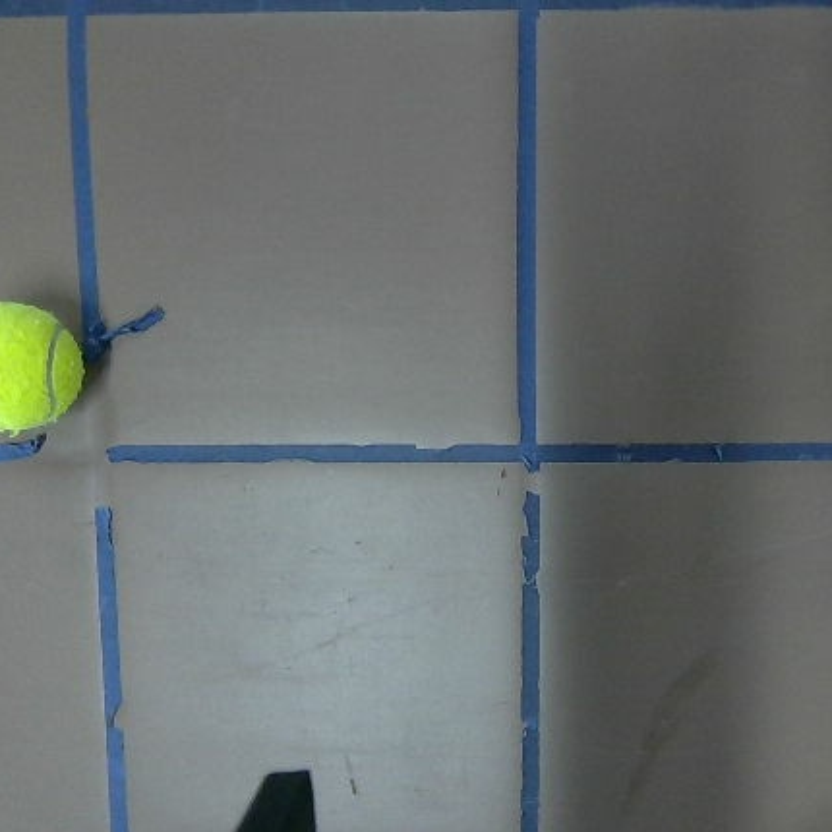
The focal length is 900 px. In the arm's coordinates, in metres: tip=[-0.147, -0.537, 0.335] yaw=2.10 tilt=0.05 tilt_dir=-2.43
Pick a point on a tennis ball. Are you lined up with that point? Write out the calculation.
Tennis ball: at (10, 368)
Where the gripper would land: (544, 528)
Error right in the picture ~ -0.262 m
Error up in the picture ~ 0.093 m
Picture right, in the arm's axes = (cos(yaw), sin(yaw)) = (cos(2.10), sin(2.10)) = (-0.505, 0.863)
Picture up, in the arm's axes = (-sin(yaw), cos(yaw)) = (-0.863, -0.505)
Move = error right * picture right + error up * picture up = -0.262 * (-0.505, 0.863) + 0.093 * (-0.863, -0.505) = (0.052, -0.273) m
New position = tip + move = (-0.147, -0.537) + (0.052, -0.273) = (-0.095, -0.810) m
Distance to move = sqrt(0.052**2 + (-0.273)**2) = 0.278 m
Lined up (within 0.02 m)? 0.278 >= 0.02, so no
